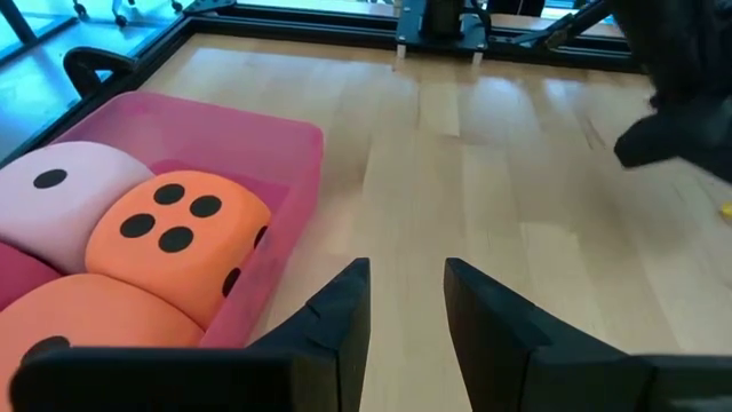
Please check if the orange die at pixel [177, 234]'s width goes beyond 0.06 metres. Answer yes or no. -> yes
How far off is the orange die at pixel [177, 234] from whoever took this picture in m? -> 0.204 metres, roughly.
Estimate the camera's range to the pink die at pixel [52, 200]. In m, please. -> The pink die at pixel [52, 200] sits about 0.211 metres away.
